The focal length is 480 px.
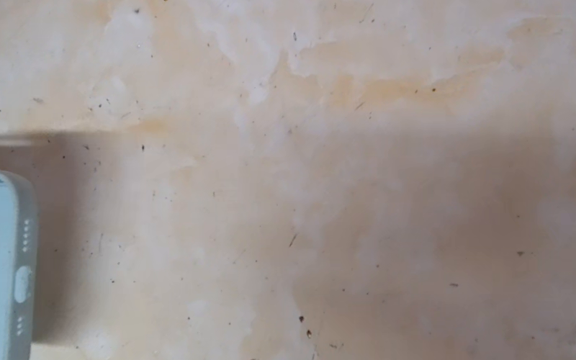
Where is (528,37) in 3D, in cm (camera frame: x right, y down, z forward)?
(8.1, -4.4, 17.7)

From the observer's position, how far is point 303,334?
0.552 ft

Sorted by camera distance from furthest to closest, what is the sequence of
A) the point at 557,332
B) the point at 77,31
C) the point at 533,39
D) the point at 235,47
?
the point at 77,31 > the point at 235,47 > the point at 533,39 > the point at 557,332

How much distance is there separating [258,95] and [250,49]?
0.060 feet

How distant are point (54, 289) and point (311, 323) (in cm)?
10.9

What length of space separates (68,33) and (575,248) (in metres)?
0.216

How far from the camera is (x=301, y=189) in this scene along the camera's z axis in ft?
0.595

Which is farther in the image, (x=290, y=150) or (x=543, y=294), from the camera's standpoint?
(x=290, y=150)

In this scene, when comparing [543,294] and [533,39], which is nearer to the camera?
[543,294]

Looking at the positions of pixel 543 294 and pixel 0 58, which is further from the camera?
pixel 0 58

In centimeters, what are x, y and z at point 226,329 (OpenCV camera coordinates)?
(-2.3, 5.3, 17.5)

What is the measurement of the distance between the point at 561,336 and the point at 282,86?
0.414 feet

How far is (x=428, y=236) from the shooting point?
0.549 ft

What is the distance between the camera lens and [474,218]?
16.5 cm

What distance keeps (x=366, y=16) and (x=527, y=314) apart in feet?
0.374

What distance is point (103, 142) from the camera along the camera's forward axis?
8.09 inches

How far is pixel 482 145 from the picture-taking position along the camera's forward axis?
6.73 inches

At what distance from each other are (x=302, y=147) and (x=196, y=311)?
70 millimetres

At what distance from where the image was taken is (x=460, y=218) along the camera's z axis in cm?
16.6

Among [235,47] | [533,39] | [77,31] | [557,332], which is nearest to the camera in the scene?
[557,332]

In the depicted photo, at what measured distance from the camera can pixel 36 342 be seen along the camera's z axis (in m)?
0.191

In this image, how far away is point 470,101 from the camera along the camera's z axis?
0.176 m

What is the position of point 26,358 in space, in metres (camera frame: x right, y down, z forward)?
(-0.097, 0.062, 0.168)
